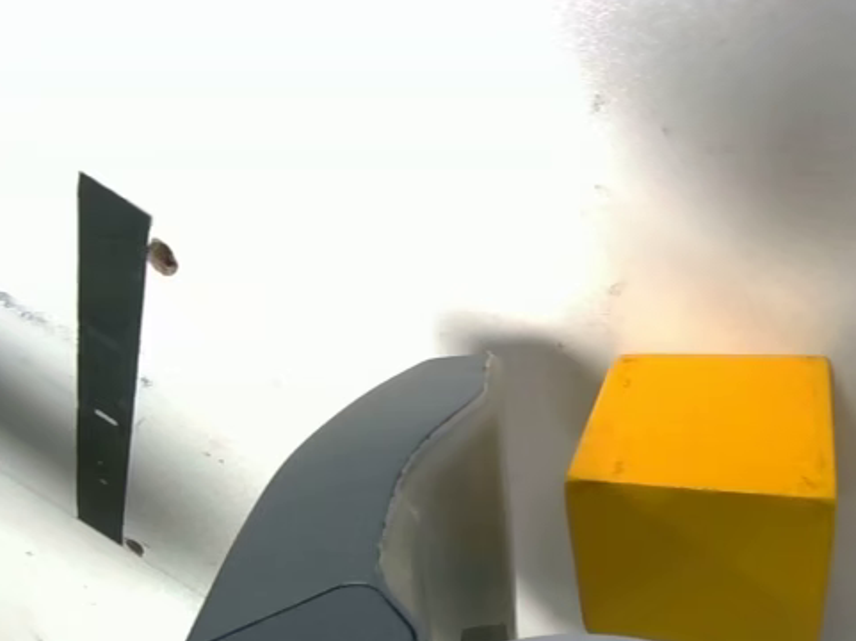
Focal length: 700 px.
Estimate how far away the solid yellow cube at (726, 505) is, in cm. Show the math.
Real size ≈ 3.9 cm
Edge pixels: (568, 503), (833, 507)
Size in the image = √((833 - 568)² + (507 - 503)²) = 265 px
Depth = focal length · real size / size in the image = 700 · 3.9 / 265 = 10.3 cm
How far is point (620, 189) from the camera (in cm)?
12.1
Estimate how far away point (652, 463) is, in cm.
11.1
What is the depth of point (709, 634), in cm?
12.0
